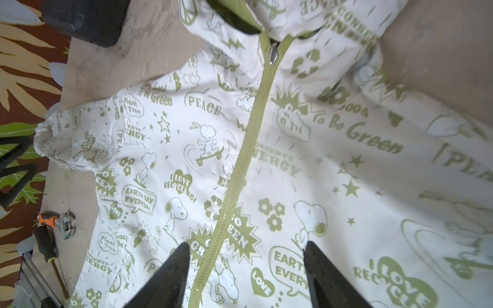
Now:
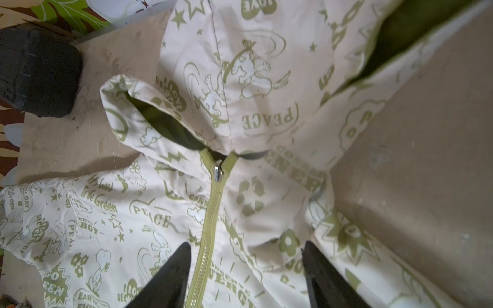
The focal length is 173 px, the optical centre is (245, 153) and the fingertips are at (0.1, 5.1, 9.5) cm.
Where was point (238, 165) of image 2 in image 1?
[293, 46]
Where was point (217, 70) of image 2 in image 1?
out of view
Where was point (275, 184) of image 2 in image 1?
[331, 47]
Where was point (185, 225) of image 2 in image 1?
[233, 115]
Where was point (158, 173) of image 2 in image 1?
[213, 67]
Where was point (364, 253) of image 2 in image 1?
[408, 95]
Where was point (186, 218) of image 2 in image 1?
[234, 109]
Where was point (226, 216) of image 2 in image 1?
[277, 91]
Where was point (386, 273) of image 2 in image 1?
[427, 104]
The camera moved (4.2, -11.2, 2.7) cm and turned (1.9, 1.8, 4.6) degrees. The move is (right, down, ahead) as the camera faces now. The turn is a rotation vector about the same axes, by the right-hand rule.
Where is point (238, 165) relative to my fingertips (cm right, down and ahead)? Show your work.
Same point in image 1: (293, 46)
Lens distortion: small
Without the rotation = (293, 46) rotated by (-1.9, -1.8, -4.6) degrees = (278, 51)
Shift in y = 51 − 165 = -114 px
Pixels from centre = 51 − 153 = -102 px
Depth = (focal length × move down − pixels from centre × move ahead) / shift = (173 × (-11.2) − (-102) × 2.7) / (-114) = (-1937.6 − (-275.4)) / (-114) = -1662.2 / (-114) = 14.6 cm
Right of the camera = (x − centre x) × depth / focal length = (238 − 245) × 14.6 / 173 = -0.6 cm
Down from the camera = (y − centre y) × depth / focal length = (165 − 153) × 14.6 / 173 = 1.0 cm
From the fingertips = (right, down, depth) − fingertips = (-0.6, 1.0, 14.6) − (0.1, 5.1, 9.5) = (-0.7, -4.1, 5.1) cm
Between the fingers? no
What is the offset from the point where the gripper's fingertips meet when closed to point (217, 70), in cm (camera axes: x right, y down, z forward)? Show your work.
Same point in image 1: out of view, so can't triangulate
Estimated depth ≈ 16.5 cm
Right of the camera ≈ -2.6 cm
Down from the camera ≈ -7.4 cm
From the fingertips = (right, down, depth) − fingertips = (-2.6, -7.4, 16.5) − (0.1, 5.1, 9.5) = (-2.7, -12.5, 7.0) cm
Between the fingers? no
